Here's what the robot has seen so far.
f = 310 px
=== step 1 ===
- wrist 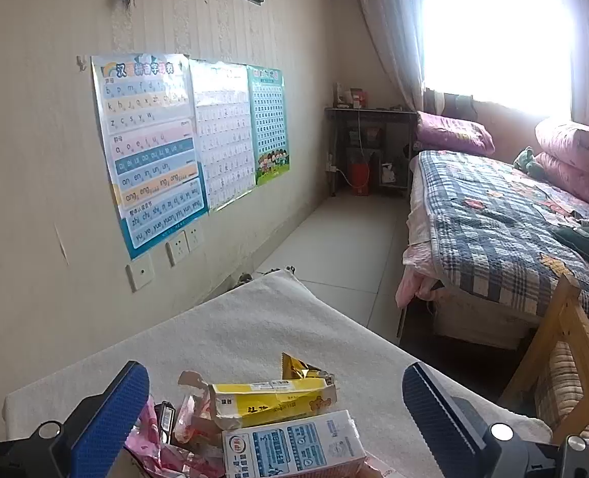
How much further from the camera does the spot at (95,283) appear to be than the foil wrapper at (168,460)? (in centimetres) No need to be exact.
49 cm

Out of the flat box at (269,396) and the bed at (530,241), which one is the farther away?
The bed

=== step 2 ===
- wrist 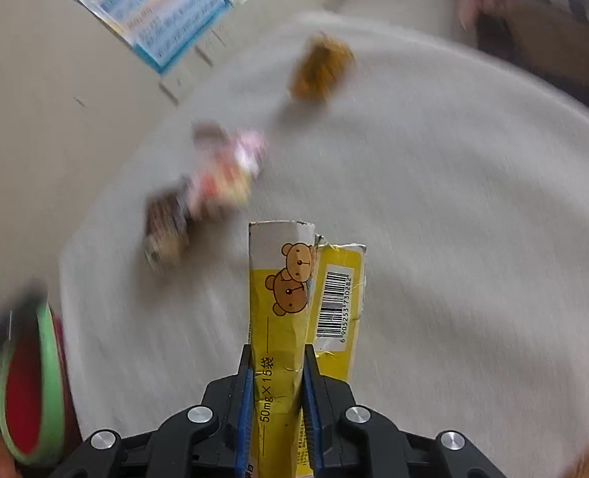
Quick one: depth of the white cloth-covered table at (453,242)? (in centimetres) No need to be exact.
18 cm

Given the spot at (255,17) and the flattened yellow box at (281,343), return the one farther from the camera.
The spot at (255,17)

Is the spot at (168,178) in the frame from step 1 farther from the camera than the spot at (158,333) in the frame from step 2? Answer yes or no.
Yes

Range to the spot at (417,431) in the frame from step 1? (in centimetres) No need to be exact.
27 cm

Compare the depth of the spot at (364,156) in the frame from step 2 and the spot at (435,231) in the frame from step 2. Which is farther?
The spot at (364,156) in the frame from step 2

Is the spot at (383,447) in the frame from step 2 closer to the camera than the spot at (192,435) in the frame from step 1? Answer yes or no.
Yes

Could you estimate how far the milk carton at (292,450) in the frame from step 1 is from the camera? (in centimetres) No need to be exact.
20 cm

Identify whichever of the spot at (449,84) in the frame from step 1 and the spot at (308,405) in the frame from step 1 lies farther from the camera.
The spot at (449,84) in the frame from step 1

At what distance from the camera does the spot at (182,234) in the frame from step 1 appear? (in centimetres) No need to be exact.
101 cm

